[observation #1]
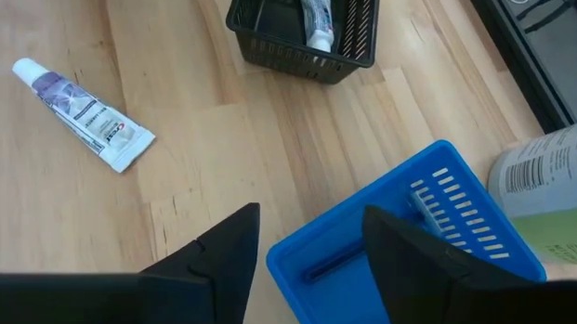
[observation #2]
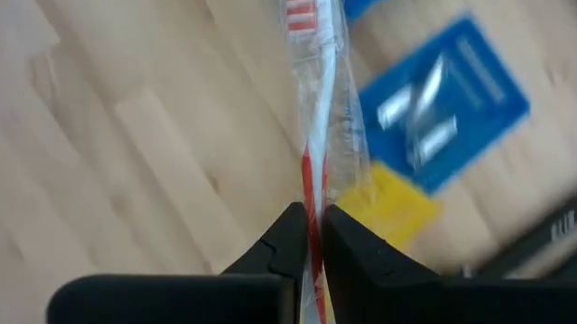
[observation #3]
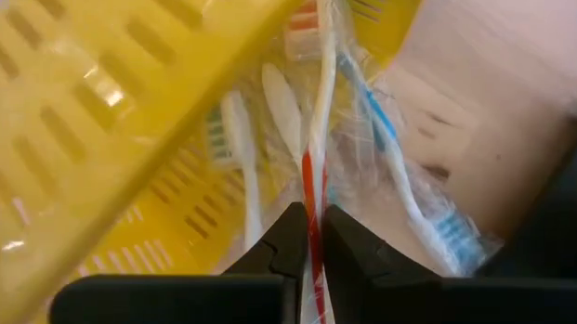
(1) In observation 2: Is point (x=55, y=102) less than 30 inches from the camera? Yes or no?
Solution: yes
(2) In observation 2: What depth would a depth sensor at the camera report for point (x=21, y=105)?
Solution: ~11.3 inches
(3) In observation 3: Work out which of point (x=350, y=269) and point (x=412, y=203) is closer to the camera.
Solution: point (x=350, y=269)
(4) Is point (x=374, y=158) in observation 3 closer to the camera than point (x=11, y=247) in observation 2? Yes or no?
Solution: yes
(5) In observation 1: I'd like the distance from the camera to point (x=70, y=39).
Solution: ~9.6 inches
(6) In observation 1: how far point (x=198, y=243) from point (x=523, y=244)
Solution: ~8.6 inches
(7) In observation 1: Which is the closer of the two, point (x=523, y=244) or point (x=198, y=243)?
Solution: point (x=198, y=243)
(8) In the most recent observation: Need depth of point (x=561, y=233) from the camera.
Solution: ~5.4 inches
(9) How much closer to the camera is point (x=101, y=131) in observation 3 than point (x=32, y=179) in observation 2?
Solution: 7.9 inches
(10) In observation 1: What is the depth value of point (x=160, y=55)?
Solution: ~10.0 inches
